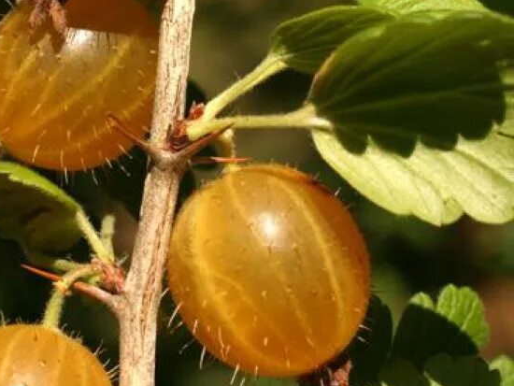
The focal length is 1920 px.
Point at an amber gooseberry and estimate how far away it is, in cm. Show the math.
Location: (269, 271)
Endpoints: (217, 179), (321, 364)
Size in the image = sqrt((321 - 217)^2 + (364 - 179)^2) = 212 px
True size: about 1.7 cm
Depth = focal length * true size / size in the image = 1920 * 1.7 / 212 = 15.4 cm
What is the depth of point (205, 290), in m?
0.157
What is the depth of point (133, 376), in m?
0.163
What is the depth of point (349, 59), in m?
0.153
